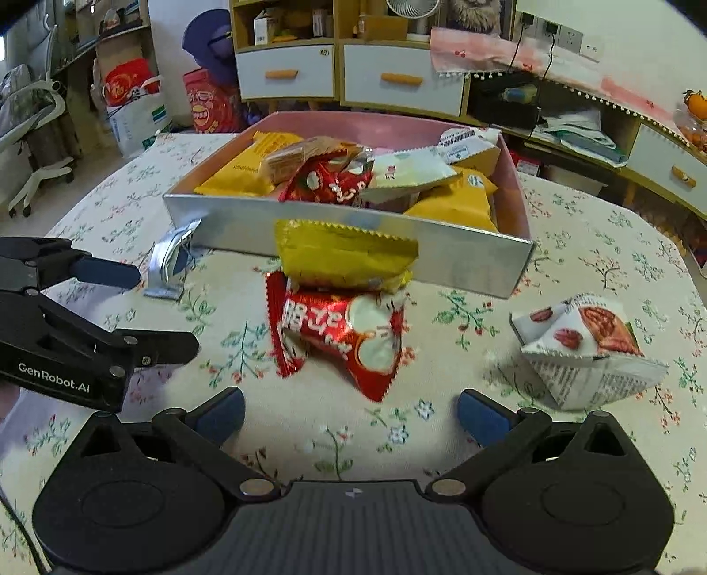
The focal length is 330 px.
- quick q: the yellow packet at x=344, y=254 under 9 inches from the cam?
- yes
- Checking: how far is the red packet at x=340, y=332 from my camera right now in inches?
- 5.5 inches
- I want to know how far pixel x=589, y=429 is from the camera. Use inches.
- 2.7 inches
- Range to the white packet at x=587, y=354 in inches?
- 4.6 inches
- Camera-to-pixel x=89, y=349 range in inches?
- 4.0 inches
- Given pixel x=454, y=200 and pixel x=189, y=396, return the one closer to the camera.
- pixel x=189, y=396
- does pixel x=474, y=366 exceed 10 inches in distance from the camera
- no
- The red packet at x=340, y=332 to the yellow packet at x=344, y=254, how far in inches?
- 1.3 inches
